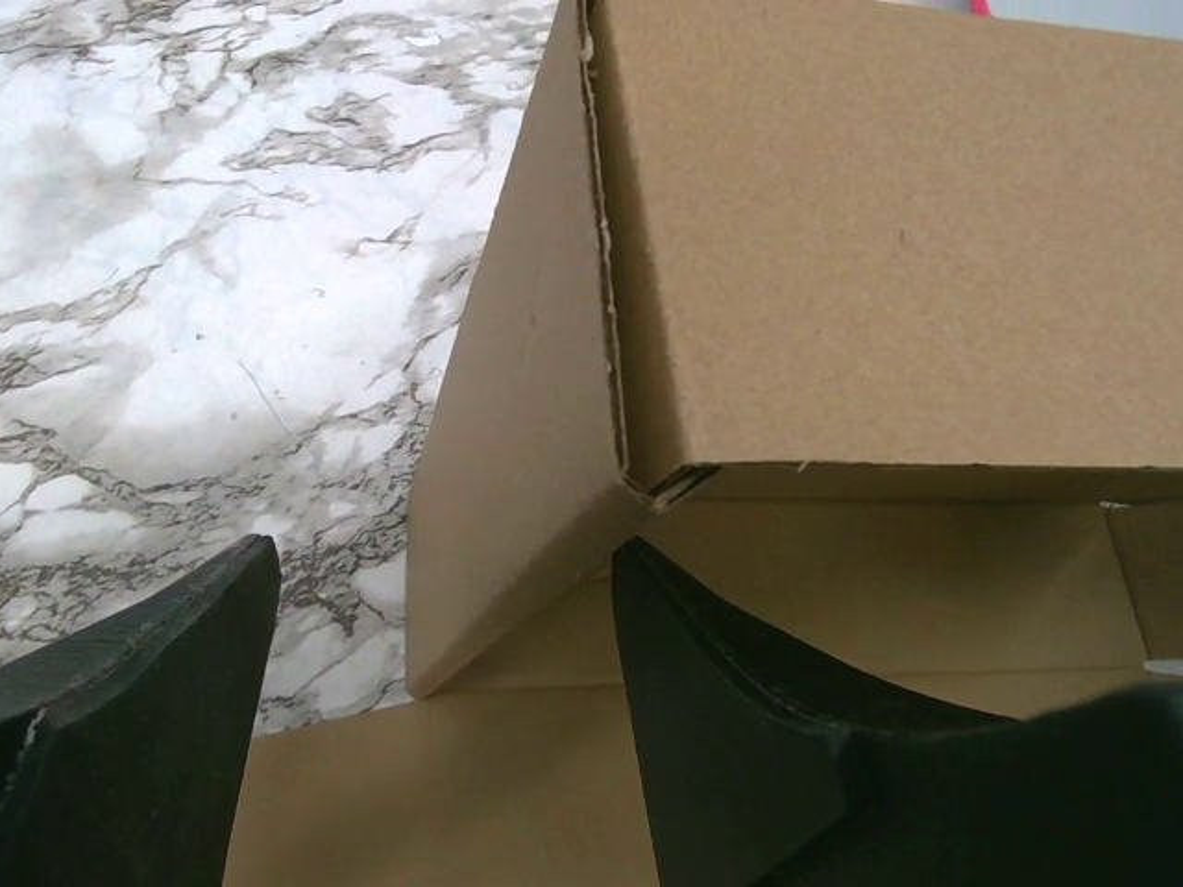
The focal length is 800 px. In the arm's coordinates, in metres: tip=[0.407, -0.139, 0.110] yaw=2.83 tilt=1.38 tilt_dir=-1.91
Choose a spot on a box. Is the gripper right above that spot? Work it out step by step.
Box: pixel (856, 337)
Going straight down, the gripper lands at: (441, 553)
Offset right in the image ≈ 0.024 m
Offset up in the image ≈ -0.013 m, after correcting for the viewing angle (in raw pixels, the point is above the landing spot)
Image right, in the arm's axes = (cos(yaw), sin(yaw)) = (cos(2.83), sin(2.83)) = (-0.952, 0.307)
Image up, in the arm's axes = (-sin(yaw), cos(yaw)) = (-0.307, -0.952)
Move = offset right · image right + offset up · image up = 0.024 · (-0.952, 0.307) + (-0.013) · (-0.307, -0.952) = (-0.019, 0.020) m
Goal = tip + move = (0.407, -0.139) + (-0.019, 0.020) = (0.388, -0.119) m
Distance to move = √((-0.019)² + 0.020²) = 0.028 m
Lined up (within 0.02 m)? 0.028 ≥ 0.02, so no
